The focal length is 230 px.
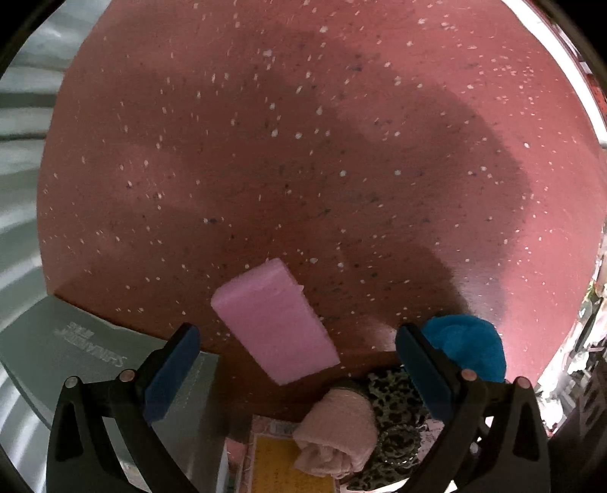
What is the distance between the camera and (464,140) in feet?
0.362

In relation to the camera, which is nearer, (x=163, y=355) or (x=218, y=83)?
(x=163, y=355)

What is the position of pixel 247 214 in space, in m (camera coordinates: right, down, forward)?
(-0.028, -0.025, 0.126)

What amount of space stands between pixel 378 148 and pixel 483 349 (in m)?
0.139

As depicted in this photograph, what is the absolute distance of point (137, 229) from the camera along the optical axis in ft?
0.415

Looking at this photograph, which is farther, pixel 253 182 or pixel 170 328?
pixel 170 328

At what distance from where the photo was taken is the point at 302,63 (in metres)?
0.098

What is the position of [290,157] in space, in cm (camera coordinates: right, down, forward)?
(-0.4, -5.4, 11.7)

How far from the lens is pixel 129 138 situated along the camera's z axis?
107 mm

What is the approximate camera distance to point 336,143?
114 mm

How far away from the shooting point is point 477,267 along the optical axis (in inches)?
5.45

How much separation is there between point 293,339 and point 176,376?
0.228 feet

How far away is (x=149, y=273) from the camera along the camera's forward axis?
0.447ft

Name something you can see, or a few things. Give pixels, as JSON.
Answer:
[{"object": "grey flat panel", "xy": [87, 341]}]

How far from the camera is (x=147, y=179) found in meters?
0.117

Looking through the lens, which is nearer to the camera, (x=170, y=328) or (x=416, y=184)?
(x=416, y=184)

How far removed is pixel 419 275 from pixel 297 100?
0.131 m

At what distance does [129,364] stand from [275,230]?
180 millimetres
